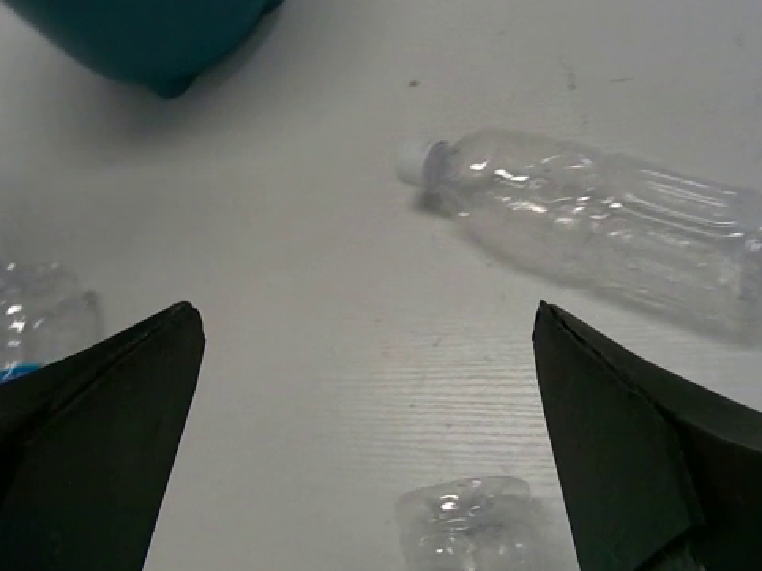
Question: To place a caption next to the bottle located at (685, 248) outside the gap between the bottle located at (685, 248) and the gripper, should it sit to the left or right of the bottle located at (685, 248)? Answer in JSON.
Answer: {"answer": "right"}

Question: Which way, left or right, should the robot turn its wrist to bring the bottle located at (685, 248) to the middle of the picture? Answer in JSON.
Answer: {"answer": "right"}

